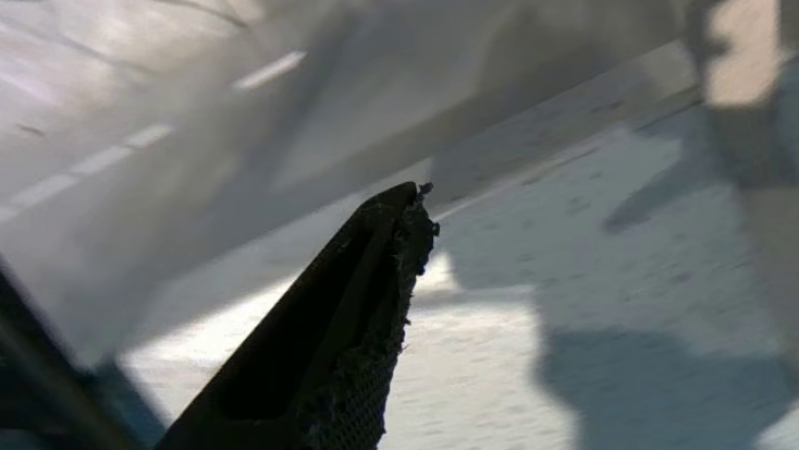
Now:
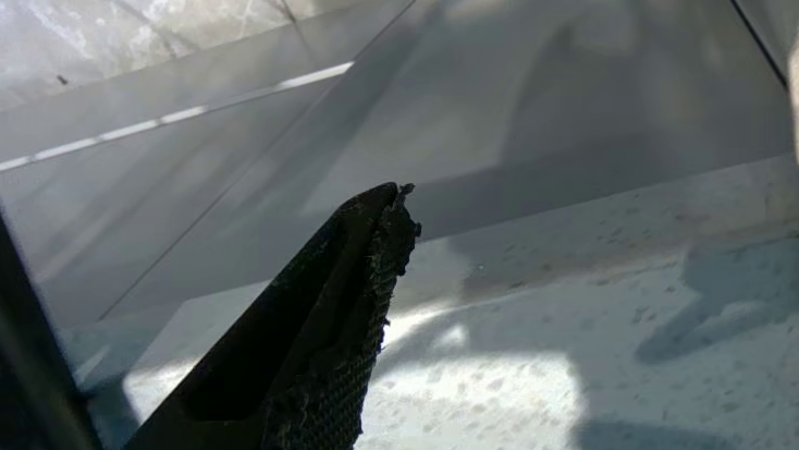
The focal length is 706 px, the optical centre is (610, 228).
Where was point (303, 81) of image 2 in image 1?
[258, 78]
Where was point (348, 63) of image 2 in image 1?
[299, 52]
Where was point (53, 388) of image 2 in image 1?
[56, 373]
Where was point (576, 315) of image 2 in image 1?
[517, 217]
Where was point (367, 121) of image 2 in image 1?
[321, 101]
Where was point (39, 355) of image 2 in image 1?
[34, 344]
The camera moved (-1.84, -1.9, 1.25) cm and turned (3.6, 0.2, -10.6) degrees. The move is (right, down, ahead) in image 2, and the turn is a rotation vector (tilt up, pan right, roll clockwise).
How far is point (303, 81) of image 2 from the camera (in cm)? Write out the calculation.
Match in image 1: (258, 78)
Lens distortion: small
With the camera's turn undone = (258, 78) rotated by (-3.6, -0.2, 10.6) degrees = (289, 62)
Shift in y = 62 - 81 = -19 px
Pixels from centre = 62 - 228 = -166 px
Depth = (focal length * move down - pixels from centre * move ahead) / shift = (706 * (-1.9) - (-166) * 1.25) / (-19) = (-1341.4 - (-207.5)) / (-19) = -1133.9 / (-19) = 59.7 cm
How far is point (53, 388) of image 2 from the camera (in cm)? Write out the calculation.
Match in image 1: (56, 373)
Lens distortion: small
With the camera's turn undone = (56, 373) rotated by (-3.6, -0.2, 10.6) degrees = (25, 313)
Shift in y = 313 - 388 = -75 px
Pixels from centre = 313 - 228 = 85 px
Depth = (focal length * move down - pixels from centre * move ahead) / shift = (706 * (-1.9) - 85 * 1.25) / (-75) = (-1341.4 - 106.25) / (-75) = -1447.65 / (-75) = 19.3 cm
